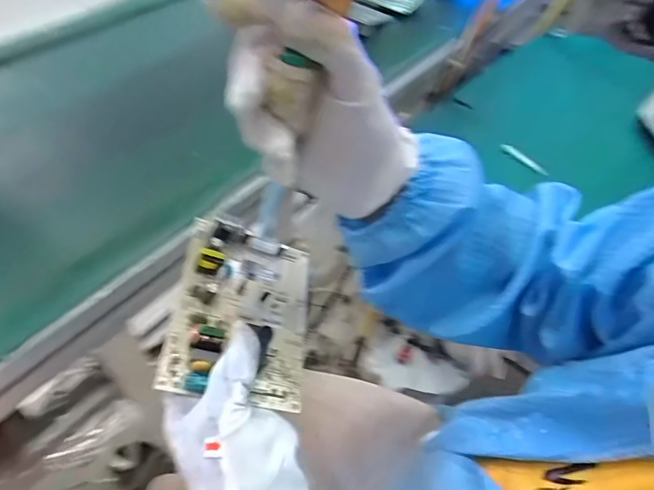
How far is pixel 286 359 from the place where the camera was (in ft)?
1.08

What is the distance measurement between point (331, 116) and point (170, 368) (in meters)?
0.19

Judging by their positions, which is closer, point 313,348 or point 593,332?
point 593,332

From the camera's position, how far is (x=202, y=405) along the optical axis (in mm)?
260

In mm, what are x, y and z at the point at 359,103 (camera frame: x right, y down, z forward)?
(16, -70, 217)

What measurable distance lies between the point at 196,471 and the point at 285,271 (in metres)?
0.17

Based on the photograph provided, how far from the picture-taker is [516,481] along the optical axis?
274 mm

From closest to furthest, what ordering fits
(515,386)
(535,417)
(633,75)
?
(535,417), (515,386), (633,75)

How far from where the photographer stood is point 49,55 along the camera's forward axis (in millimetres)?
647

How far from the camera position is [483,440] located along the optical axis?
0.30 metres

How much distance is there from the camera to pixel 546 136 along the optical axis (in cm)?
91.9

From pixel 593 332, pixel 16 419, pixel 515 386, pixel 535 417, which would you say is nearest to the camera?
pixel 535 417

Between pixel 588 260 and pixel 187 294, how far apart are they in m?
0.28

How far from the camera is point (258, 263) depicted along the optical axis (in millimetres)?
364

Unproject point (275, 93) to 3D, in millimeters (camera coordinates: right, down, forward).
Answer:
(-25, -75, 218)

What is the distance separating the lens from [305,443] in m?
0.49

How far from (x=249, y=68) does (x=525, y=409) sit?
26.8 cm

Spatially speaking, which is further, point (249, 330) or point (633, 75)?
point (633, 75)

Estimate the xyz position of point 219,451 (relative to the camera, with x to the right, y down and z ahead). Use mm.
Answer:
(-59, 113, 243)

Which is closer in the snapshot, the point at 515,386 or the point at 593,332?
the point at 593,332

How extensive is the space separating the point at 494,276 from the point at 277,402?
185 millimetres

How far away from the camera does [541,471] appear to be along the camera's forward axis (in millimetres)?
263

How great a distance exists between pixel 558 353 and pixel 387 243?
17.0 centimetres
